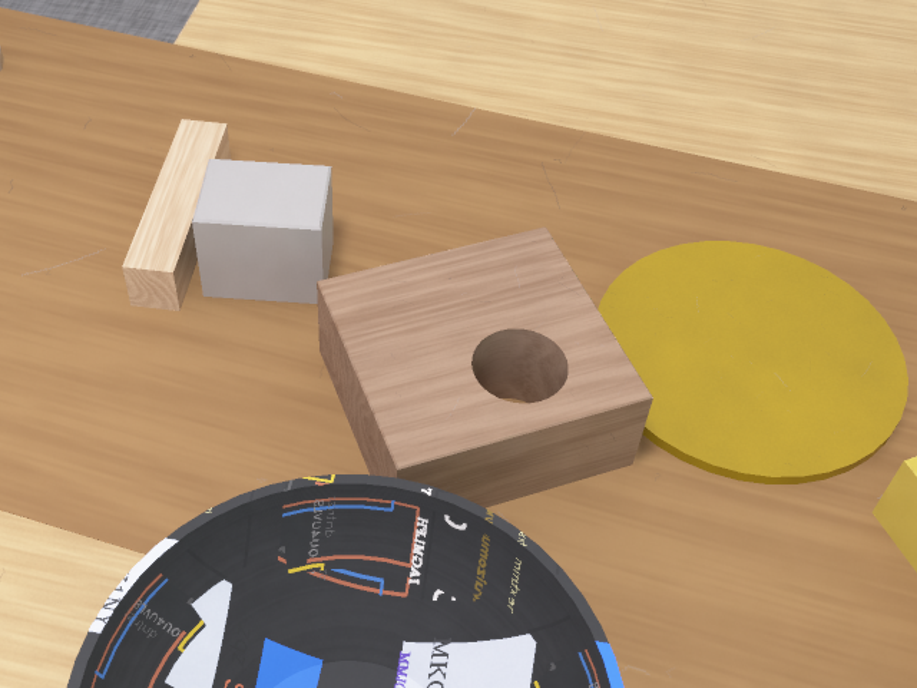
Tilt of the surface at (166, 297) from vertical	0 deg
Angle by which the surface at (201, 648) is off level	44 deg
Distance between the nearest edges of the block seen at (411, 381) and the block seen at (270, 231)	18 mm
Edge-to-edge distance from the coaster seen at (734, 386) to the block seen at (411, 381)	5 mm
